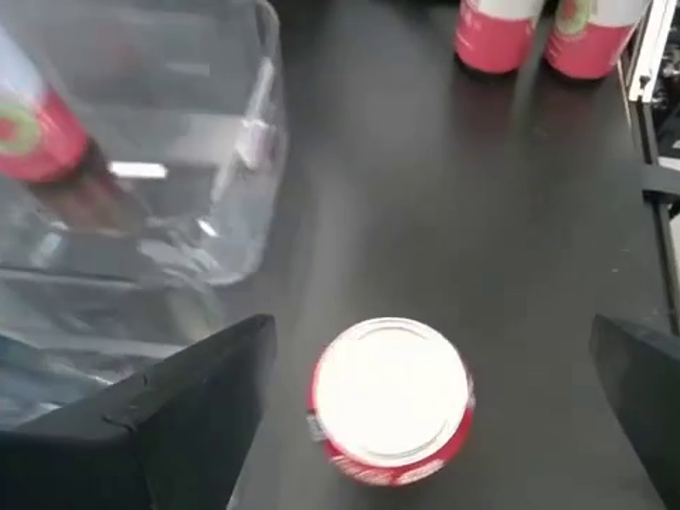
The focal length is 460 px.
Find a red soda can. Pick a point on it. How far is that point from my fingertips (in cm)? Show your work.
Where the fingertips would meet: at (437, 340), depth ≈ 11.0 cm
Red soda can: at (496, 23), depth ≈ 36.3 cm
Ahead = object depth − fingertip depth = 36.3 − 11.0 = 25.3 cm
Right of the fingertips ≈ 7.1 cm
Down from the fingertips ≈ -20.8 cm
Straight-line distance = √(ahead² + right² + down²) = √(25.3² + 7.1² + (-20.8)²) = 33.5 cm
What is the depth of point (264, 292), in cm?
31.3
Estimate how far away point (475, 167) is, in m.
0.36
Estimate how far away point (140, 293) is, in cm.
31.0
